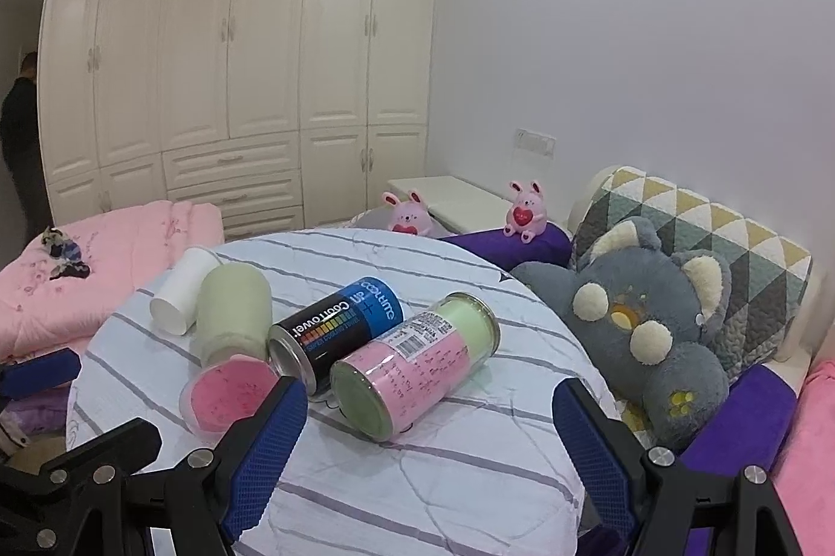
Question: If you ran np.fliplr on the photo, which side would the cup at 174,303 appear on, right or left? Return JSON.
Answer: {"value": "right"}

Question: Sweeping across the image from its right edge, which of the can at 396,377 or the grey plush toy at 641,309 would the gripper draw level with first? Return JSON.
Answer: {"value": "the grey plush toy"}

Question: With equal real widths, which would appear narrower in the image: the grey plush toy at 641,309 or the cup at 174,303? Return JSON.
Answer: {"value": "the grey plush toy"}

Question: A person stands in front of the camera, facing it. Which of their hands, left or right, is farther from the cup at 174,303? Return JSON.
Answer: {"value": "left"}

Question: If this photo is mirrored horizontally, which side of the can at 396,377 will the grey plush toy at 641,309 be on, right or left? Return JSON.
Answer: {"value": "left"}

